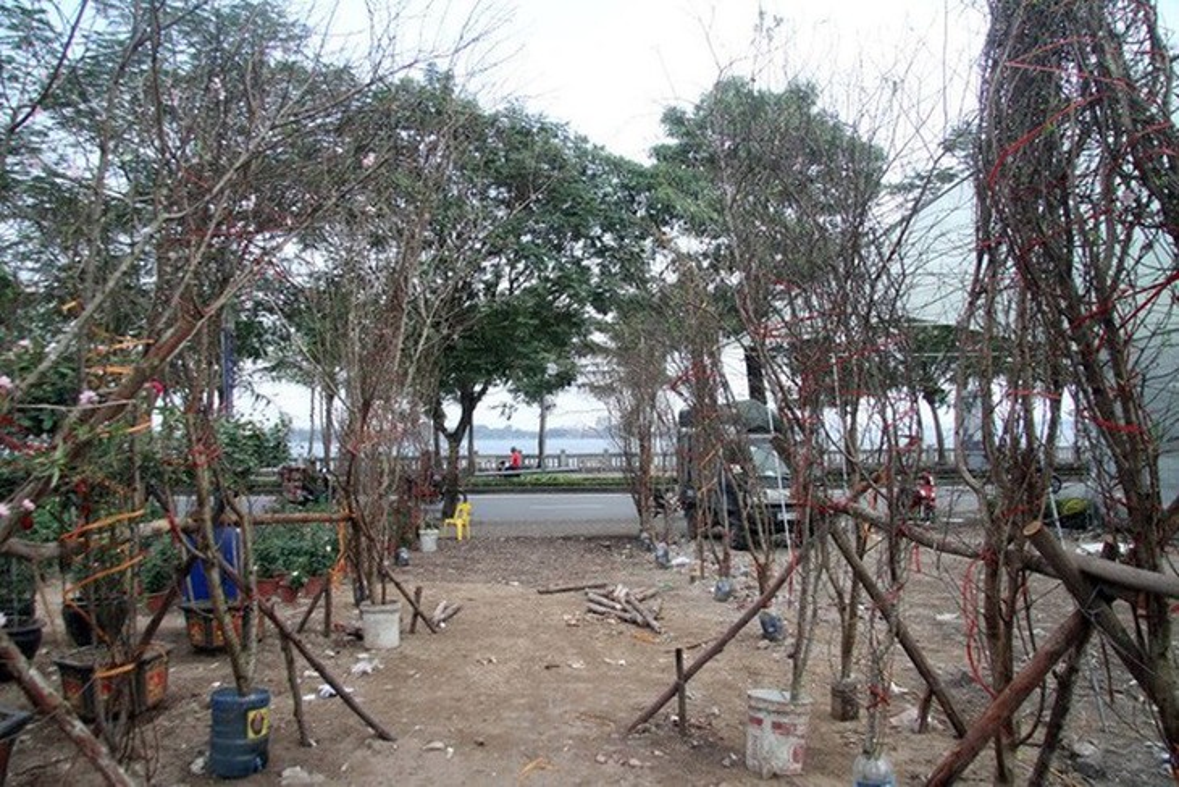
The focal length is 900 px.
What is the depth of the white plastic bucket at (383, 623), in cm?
651.2
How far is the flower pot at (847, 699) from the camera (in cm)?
493.0
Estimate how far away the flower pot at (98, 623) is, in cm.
389.3
